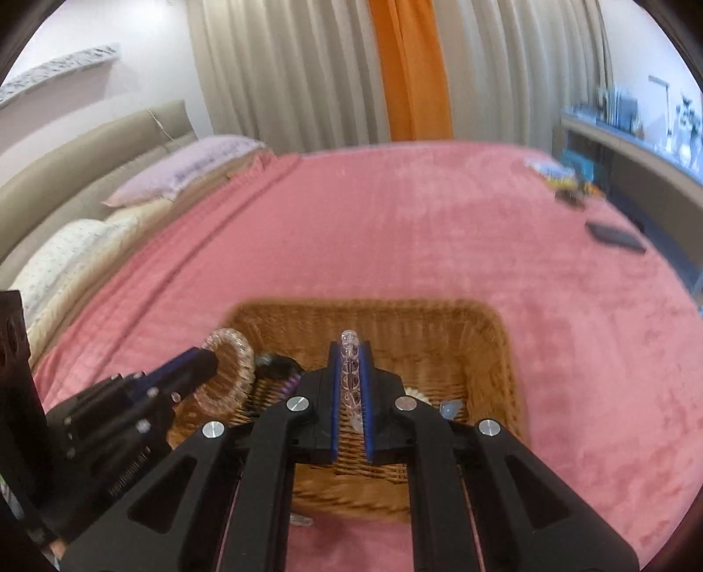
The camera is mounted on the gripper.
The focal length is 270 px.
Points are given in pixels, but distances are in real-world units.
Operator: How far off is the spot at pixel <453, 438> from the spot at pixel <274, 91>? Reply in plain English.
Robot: I'd say 2.092 m.
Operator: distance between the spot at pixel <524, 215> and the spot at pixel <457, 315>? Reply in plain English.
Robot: It's about 0.381 m.
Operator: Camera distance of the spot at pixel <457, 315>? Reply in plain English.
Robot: About 0.238 m from the camera.
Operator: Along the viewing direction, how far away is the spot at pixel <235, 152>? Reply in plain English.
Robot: The camera is 1.044 m from the spot at pixel <235, 152>.
